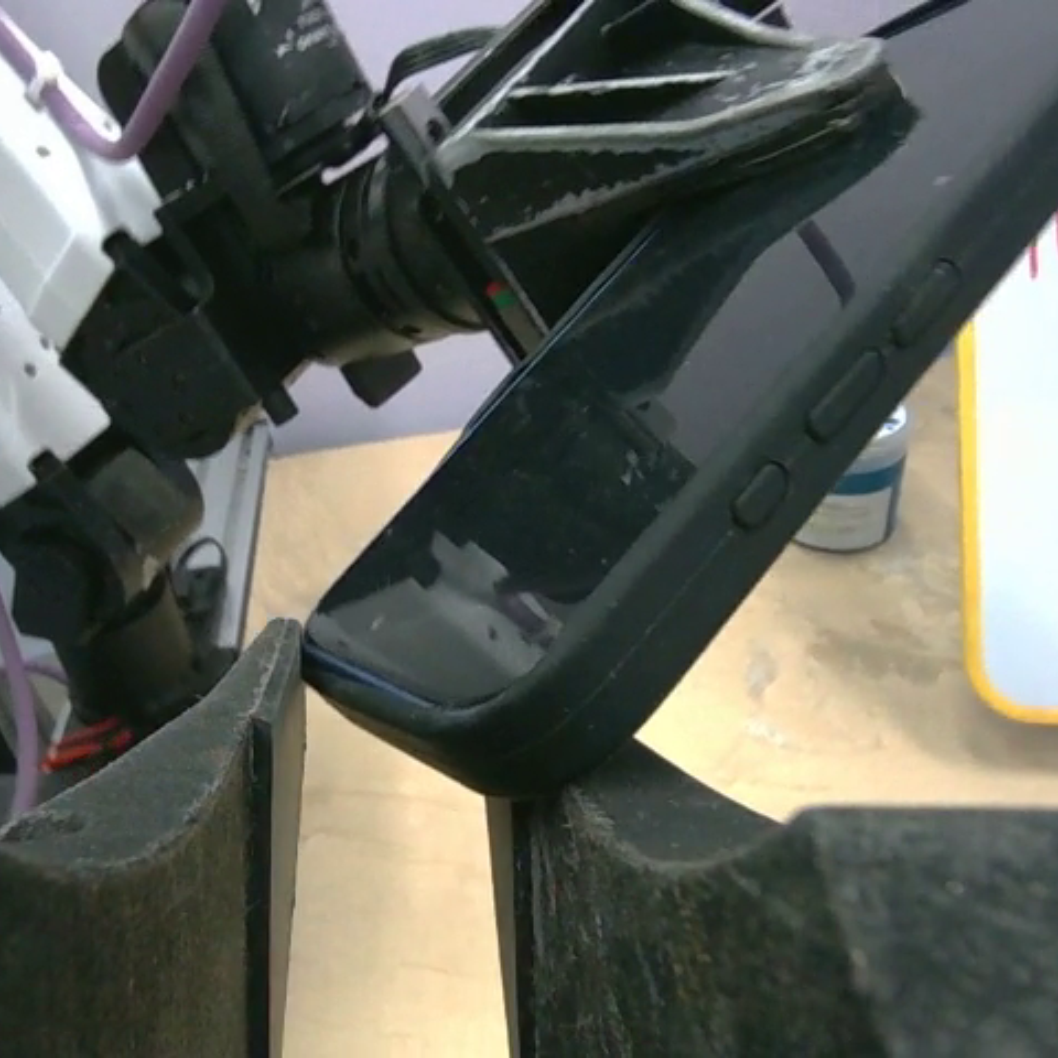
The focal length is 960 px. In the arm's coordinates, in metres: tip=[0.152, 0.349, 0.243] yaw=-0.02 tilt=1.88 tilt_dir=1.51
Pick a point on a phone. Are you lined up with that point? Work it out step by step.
Phone: pixel (510, 629)
Going straight down, the gripper lands at: (397, 642)
Gap right in the image: about 0.016 m
Gap up in the image: about -0.034 m
Image right, in the arm's axes = (cos(yaw), sin(yaw)) = (cos(-0.02), sin(-0.02)) = (1.000, -0.020)
Image up, in the arm's axes = (-sin(yaw), cos(yaw)) = (0.020, 1.000)
Move = gap right * image right + gap up * image up = 0.016 * (1.000, -0.020) + (-0.034) * (0.020, 1.000) = (0.015, -0.034) m
Target = tip + move = (0.152, 0.349) + (0.015, -0.034) = (0.167, 0.315) m
Distance to move = sqrt(0.015^2 + (-0.034)^2) = 0.037 m
Lined up (within 0.02 m)? 0.037 >= 0.02, so no
